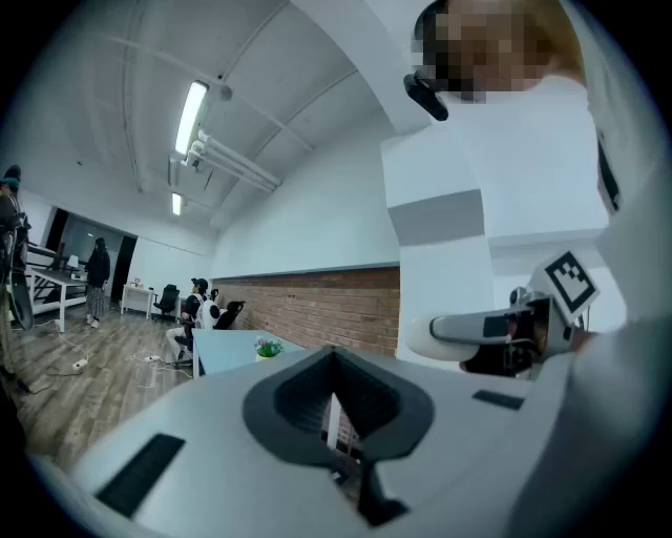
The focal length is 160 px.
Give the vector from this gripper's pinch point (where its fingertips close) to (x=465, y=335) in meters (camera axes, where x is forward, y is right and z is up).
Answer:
(0.007, 0.115, -0.011)

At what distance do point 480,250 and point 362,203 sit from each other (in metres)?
0.785

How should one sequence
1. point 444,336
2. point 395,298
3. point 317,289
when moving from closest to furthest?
point 444,336 < point 395,298 < point 317,289

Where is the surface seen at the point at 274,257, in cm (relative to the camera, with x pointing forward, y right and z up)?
(166.0, -65.9, 10.6)

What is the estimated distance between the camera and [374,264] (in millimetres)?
928

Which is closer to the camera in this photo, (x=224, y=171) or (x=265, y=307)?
(x=265, y=307)

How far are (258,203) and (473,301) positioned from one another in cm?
307.5

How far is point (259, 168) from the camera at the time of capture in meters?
1.844

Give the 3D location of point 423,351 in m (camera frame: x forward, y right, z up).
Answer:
(0.159, 0.104, -0.099)

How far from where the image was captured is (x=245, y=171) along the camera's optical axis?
6.029 ft

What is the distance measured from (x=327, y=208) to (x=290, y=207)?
64.3cm

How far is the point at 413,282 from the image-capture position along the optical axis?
71.3 cm

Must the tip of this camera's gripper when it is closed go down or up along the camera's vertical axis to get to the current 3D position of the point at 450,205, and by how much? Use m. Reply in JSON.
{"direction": "up", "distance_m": 0.318}

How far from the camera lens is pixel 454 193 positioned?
51.6 cm

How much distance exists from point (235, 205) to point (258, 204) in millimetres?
1214

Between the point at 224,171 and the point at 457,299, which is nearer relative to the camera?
the point at 457,299

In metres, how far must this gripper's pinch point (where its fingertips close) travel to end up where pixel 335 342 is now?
1.111

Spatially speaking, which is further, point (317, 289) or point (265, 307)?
point (265, 307)

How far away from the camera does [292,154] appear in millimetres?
1946

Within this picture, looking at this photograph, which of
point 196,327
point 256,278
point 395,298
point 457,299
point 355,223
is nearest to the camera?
point 457,299

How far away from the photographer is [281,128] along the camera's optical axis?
57.54 inches

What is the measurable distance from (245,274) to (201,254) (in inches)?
138.67

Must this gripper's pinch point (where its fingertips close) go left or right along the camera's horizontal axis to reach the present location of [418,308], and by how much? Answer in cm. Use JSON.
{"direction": "right", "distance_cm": 37.8}

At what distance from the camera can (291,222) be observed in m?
1.618

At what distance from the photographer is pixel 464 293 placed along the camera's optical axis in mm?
560

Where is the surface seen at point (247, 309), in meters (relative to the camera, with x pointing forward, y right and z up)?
(2.170, -1.324, -0.634)

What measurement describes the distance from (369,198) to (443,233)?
583 mm
